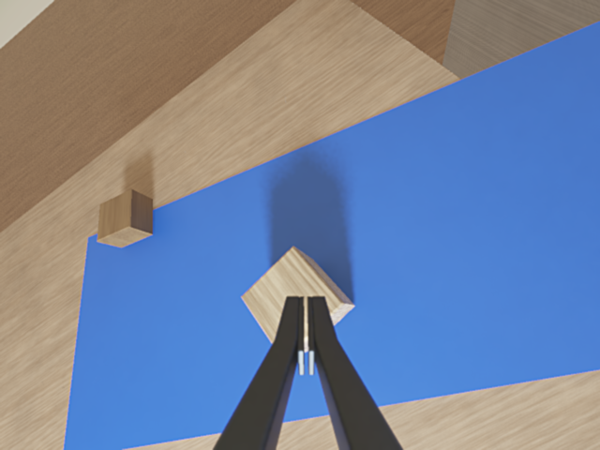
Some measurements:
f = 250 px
For point (570, 278), what's the left/right correction for the gripper, in millimeters? Answer in a sentence. -> Laterally, point (570, 278) lies away from the gripper tips by 181 mm right.
you're the gripper. is the block located at (292, 283) less than 100 mm from your fingertips? -> yes
Which is closer to the hand's fingertips, point (562, 360) or the block located at (126, 219)? Answer in a sentence. -> Weighing point (562, 360) against the block located at (126, 219), the one closer to the hand is point (562, 360).
how to center the jaws on point (551, 392)? left or right, up or down, how much
Answer in millimeters. Answer in a sentence. -> To face point (551, 392) head-on, the hand should translate 156 mm right and 83 mm down.
How far must the end effector move forward until its tips are level with point (570, 278), in millimeters? Answer in a sentence. -> Along where the gripper points, the separation between its tips and point (570, 278) is 67 mm.
gripper pushed 20 mm where it points... still short of point (551, 392)? -> yes
